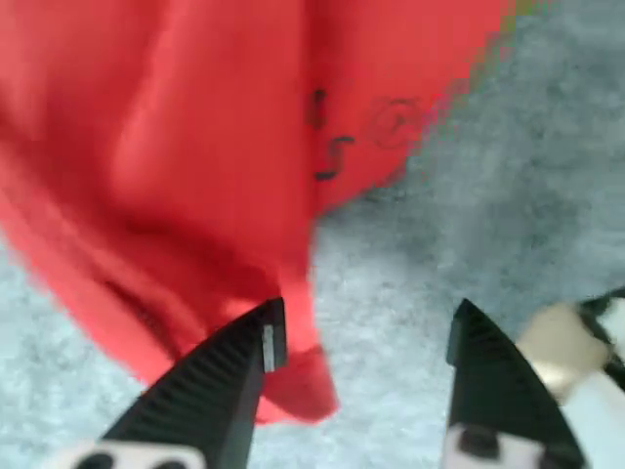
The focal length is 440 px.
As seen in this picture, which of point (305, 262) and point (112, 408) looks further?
point (112, 408)

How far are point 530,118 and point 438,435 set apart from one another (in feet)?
0.382

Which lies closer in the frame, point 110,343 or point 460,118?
point 460,118

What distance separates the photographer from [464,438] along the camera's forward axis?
7.6 centimetres

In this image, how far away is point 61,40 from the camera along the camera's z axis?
0.110 metres

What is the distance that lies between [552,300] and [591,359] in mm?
31

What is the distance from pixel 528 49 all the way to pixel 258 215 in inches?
3.33

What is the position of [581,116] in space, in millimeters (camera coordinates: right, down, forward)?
(75, -33, 122)

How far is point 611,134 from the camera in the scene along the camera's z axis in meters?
0.124

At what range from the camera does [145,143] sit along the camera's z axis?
12.0 centimetres

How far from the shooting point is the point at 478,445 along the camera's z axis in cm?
7.4

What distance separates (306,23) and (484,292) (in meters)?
0.097

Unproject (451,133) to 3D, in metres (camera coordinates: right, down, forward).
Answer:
(0.039, -0.028, 0.122)

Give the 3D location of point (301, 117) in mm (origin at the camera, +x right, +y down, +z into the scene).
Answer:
(-2, -31, 116)

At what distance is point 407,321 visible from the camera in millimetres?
146

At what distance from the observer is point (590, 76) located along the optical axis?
11.8 centimetres

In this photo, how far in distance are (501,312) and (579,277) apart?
26mm

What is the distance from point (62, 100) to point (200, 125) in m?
0.036

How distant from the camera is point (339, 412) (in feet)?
0.527

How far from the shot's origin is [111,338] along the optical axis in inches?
5.63
